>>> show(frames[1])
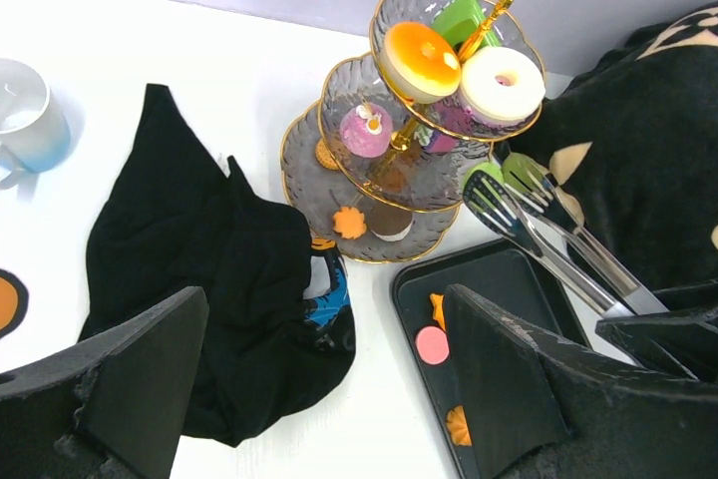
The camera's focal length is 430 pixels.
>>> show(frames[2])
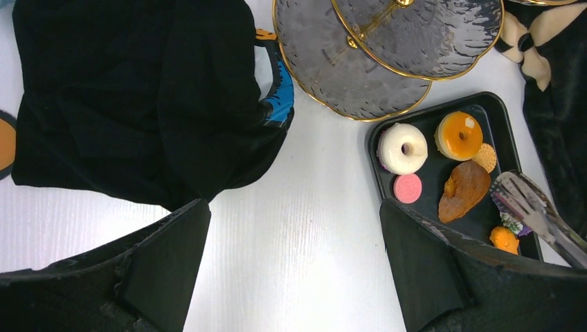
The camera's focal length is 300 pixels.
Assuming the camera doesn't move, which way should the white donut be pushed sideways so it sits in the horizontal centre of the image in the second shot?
left
